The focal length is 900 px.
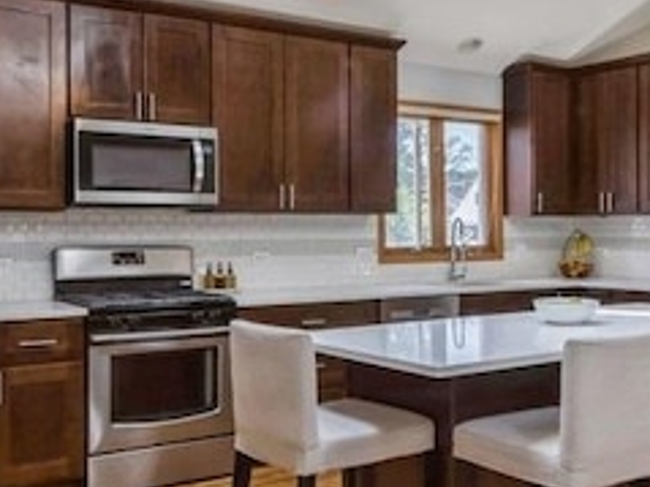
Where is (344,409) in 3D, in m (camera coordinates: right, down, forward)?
(0.07, 0.55, 2.97)

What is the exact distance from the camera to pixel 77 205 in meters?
4.59

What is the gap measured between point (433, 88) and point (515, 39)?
0.64 meters

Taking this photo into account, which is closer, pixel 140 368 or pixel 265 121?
pixel 140 368

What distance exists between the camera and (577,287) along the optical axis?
605 centimetres

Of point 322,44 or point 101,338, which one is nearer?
point 101,338

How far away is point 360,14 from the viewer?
548 centimetres

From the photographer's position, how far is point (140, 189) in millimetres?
4693

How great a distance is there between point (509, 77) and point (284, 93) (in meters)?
1.99

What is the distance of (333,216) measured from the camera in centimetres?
572

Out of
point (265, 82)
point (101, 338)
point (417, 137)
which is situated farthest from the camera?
point (417, 137)

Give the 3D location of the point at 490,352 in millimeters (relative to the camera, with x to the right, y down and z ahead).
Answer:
(513, 334, 2730)

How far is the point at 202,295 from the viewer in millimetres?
4717

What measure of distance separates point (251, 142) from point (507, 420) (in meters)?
2.77

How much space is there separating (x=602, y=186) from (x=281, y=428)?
14.2 feet

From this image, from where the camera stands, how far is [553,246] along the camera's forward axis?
6785mm

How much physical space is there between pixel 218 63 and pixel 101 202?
103 centimetres

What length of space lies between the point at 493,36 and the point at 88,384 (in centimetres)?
347

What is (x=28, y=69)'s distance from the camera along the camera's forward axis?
14.6 ft

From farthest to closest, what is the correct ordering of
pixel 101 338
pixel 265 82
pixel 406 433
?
pixel 265 82
pixel 101 338
pixel 406 433

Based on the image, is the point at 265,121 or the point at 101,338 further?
the point at 265,121

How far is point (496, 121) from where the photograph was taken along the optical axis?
651 cm

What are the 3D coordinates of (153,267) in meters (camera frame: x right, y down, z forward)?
(-0.93, 0.13, 5.01)
